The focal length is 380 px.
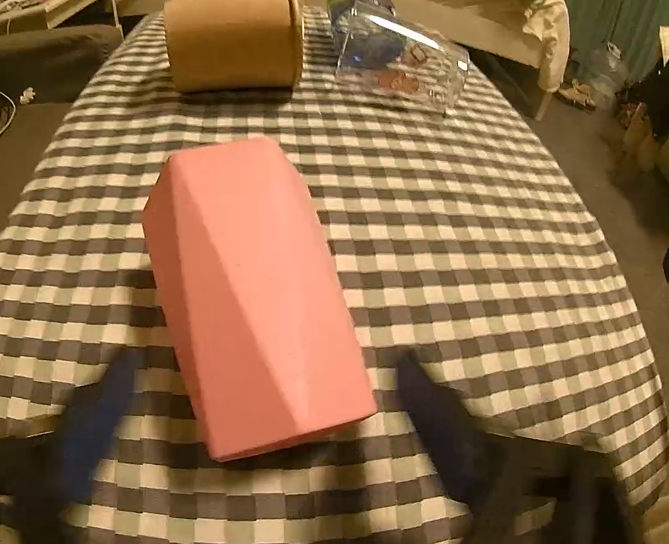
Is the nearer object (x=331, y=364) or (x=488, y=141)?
(x=331, y=364)

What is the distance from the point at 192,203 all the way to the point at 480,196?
182 mm

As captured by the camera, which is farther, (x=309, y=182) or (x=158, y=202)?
(x=309, y=182)

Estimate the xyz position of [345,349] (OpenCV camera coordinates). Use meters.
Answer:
(0.003, 0.022, 0.103)

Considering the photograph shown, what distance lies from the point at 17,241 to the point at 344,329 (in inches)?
6.80

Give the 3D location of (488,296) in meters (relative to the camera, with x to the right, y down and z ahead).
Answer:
(0.079, 0.013, 0.179)

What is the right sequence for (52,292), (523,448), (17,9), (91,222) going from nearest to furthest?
(523,448) < (52,292) < (91,222) < (17,9)

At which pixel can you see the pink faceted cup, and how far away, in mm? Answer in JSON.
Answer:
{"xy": [254, 284], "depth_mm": 101}

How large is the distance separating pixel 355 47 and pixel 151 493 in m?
0.283

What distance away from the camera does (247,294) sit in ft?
0.326

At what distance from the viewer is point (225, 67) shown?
21.0cm

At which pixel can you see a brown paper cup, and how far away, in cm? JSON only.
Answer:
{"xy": [233, 34], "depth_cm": 19.3}

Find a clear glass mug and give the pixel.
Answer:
(399, 58)

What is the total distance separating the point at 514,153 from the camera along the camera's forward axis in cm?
26.5

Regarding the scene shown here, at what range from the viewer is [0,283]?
12.8cm

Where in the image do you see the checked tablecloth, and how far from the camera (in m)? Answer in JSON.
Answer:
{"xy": [460, 249], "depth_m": 0.193}

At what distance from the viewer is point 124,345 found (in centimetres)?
13.0

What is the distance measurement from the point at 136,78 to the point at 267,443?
0.959 feet

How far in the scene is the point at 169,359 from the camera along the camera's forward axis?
13.2 cm

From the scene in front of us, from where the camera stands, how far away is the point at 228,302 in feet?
0.321

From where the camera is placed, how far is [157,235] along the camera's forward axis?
111 mm
